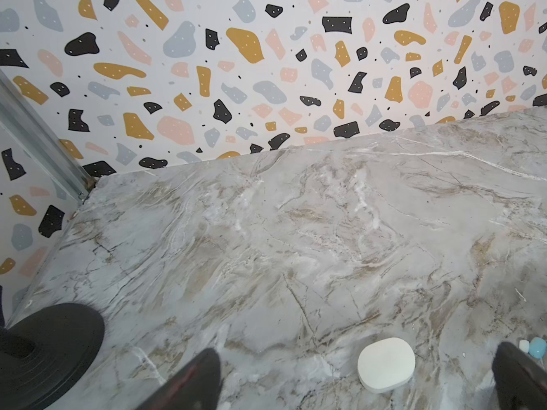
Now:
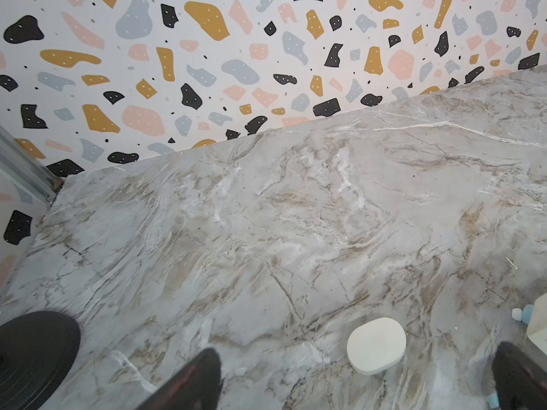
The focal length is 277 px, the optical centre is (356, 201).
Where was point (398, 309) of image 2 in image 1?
[408, 330]
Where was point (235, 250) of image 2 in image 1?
[253, 259]
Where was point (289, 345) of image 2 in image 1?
[301, 357]
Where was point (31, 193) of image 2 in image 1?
[66, 190]
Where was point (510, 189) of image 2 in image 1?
[521, 222]
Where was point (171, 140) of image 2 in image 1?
[199, 149]
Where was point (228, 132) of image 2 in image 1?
[252, 146]
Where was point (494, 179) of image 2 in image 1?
[506, 211]
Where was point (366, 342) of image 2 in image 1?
[376, 360]
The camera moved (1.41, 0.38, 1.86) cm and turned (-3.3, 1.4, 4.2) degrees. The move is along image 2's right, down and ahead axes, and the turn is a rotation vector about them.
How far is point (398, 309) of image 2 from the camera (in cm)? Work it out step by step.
Same point in image 1: (408, 330)
Lens distortion: small, but non-square pixels can throw off triangulation
Estimated depth ≈ 31.2 cm
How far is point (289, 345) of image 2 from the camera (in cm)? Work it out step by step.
Same point in image 1: (301, 357)
Lens distortion: small, but non-square pixels can throw off triangulation
Estimated depth ≈ 29.4 cm
